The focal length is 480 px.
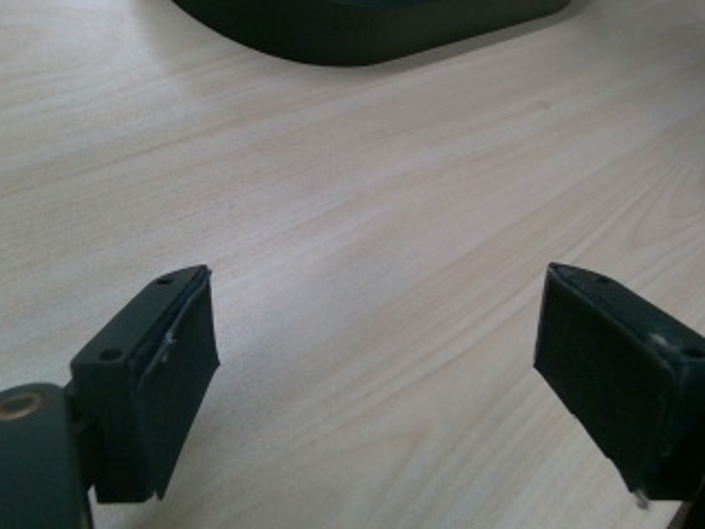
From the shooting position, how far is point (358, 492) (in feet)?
0.42

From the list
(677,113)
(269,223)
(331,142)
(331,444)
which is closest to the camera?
(331,444)

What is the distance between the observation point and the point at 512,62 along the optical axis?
0.826 ft

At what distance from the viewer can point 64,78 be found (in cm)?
15.4

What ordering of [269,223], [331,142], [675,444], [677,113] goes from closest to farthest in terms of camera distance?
[675,444] → [269,223] → [331,142] → [677,113]

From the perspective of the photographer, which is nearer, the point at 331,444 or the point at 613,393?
the point at 613,393

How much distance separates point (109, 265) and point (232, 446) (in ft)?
0.20

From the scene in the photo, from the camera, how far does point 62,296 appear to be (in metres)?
0.12

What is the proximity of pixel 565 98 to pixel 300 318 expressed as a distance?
0.20 metres

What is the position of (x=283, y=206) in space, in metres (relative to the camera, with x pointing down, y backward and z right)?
(-0.020, -0.161, -0.024)

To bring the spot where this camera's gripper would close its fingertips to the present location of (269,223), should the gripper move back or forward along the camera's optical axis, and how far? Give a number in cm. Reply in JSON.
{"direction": "forward", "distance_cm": 4.3}

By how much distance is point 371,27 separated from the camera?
190 mm

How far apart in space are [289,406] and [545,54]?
242 mm

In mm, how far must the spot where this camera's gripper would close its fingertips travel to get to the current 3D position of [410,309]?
49

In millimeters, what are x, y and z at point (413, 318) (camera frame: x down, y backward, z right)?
(18, -158, 20)

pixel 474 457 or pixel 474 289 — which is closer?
pixel 474 457

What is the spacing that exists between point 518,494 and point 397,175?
116mm

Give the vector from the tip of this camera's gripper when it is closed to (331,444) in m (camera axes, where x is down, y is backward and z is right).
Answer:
(0.043, -0.017, -0.011)

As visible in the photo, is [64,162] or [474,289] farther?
[474,289]

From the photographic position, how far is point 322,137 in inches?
7.15

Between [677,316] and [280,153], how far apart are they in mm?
175

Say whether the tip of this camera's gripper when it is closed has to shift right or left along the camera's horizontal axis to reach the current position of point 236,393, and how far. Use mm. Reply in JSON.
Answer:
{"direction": "left", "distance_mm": 36}

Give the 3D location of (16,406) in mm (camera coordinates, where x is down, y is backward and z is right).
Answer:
(19, -60, -44)

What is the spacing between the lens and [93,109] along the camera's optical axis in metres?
0.15

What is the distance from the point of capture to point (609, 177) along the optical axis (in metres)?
0.23

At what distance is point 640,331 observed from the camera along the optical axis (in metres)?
0.08

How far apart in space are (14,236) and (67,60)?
0.231ft
